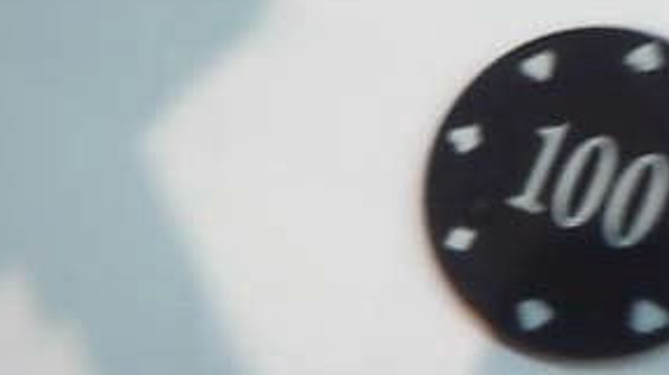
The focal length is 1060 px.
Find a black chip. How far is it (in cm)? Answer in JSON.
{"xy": [597, 175], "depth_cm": 12.1}
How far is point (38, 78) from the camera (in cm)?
16.0
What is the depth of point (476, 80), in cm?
13.0
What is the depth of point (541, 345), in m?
0.117
